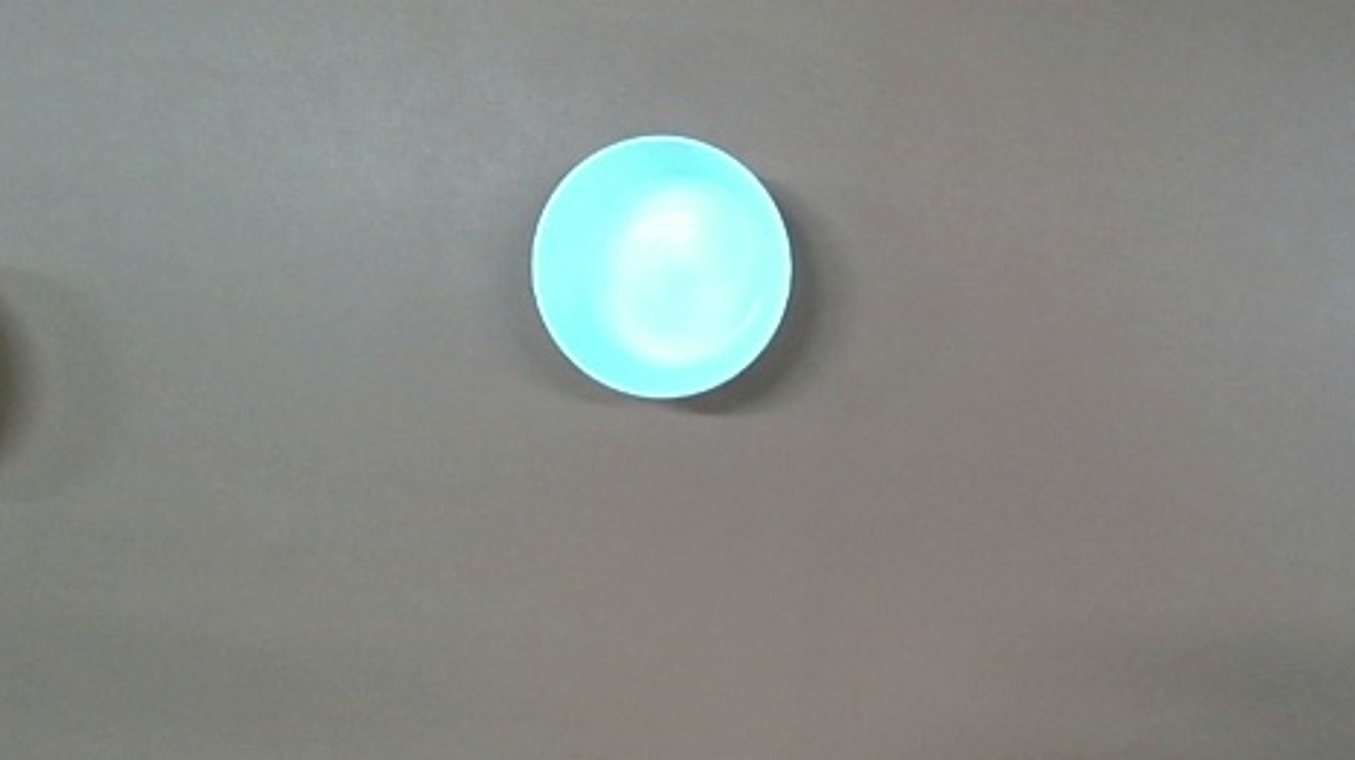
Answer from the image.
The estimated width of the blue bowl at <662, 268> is 121 mm.
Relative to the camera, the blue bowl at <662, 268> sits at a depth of 559 mm.
